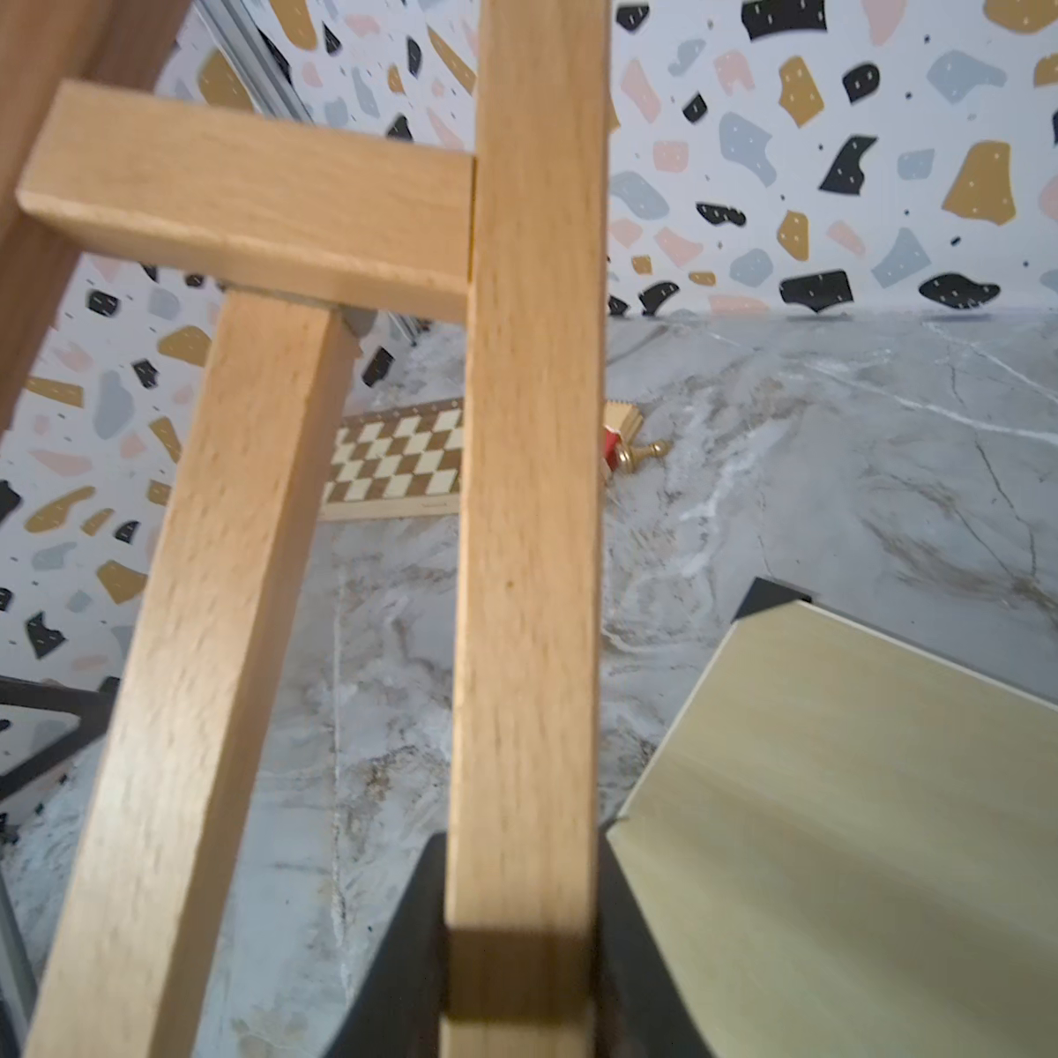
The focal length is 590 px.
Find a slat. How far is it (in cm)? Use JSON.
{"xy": [249, 200], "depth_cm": 8.7}
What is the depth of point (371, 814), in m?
0.40
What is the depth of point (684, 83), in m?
0.44
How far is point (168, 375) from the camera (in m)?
0.65
